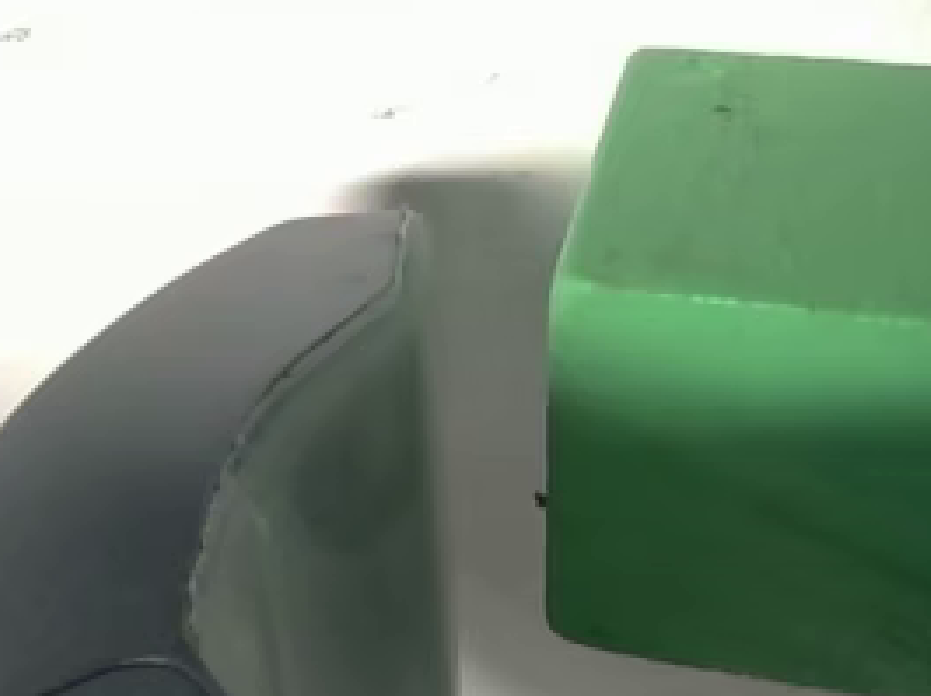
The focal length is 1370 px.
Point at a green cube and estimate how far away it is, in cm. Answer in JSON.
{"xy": [838, 316], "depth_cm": 9.4}
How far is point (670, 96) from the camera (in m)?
0.12
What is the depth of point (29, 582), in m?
0.08
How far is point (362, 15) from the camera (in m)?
0.14
